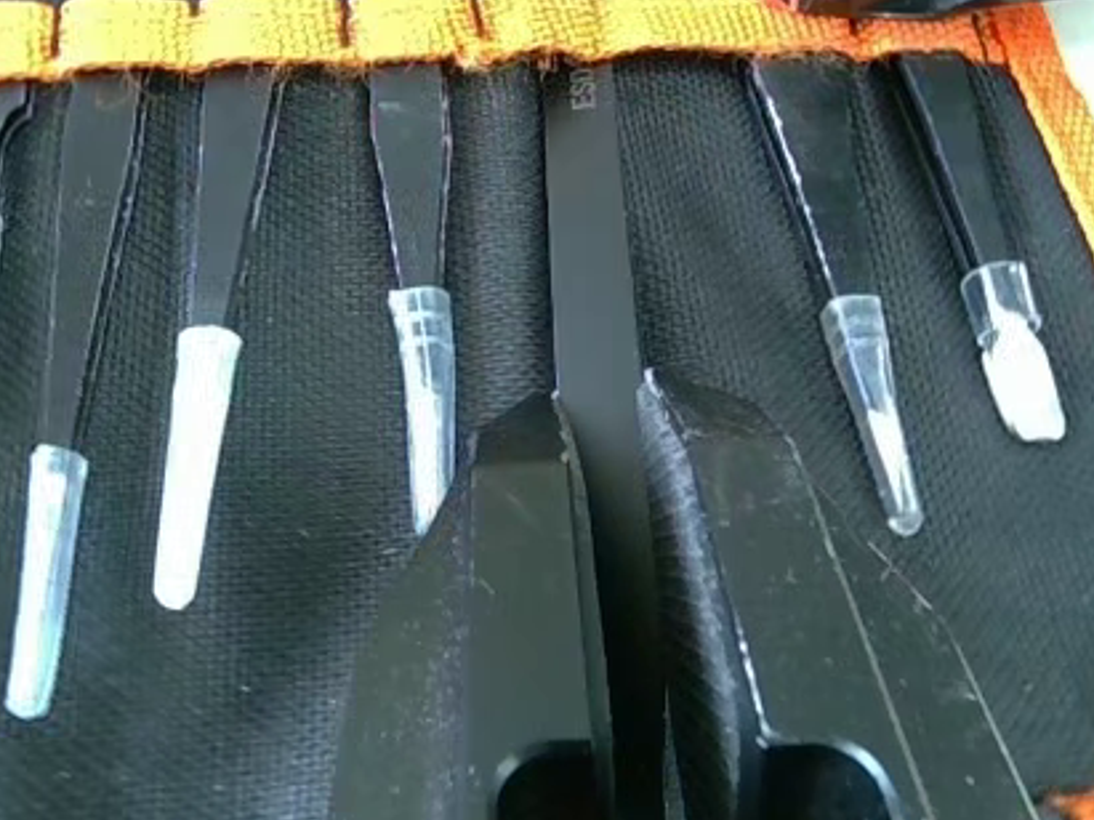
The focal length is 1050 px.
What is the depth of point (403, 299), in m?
0.111
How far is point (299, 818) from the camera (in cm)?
9.1
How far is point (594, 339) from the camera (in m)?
0.102
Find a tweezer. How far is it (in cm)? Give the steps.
Location: (810, 137)
Edges: (796, 84), (919, 528)
Size in pixels = sqrt((919 - 796)^2 + (528 - 84)^2) = 461 px
True size: about 5.3 cm
Distance = focal length * true size / size in pixels = 1050 * 5.3 / 461 = 12.1 cm
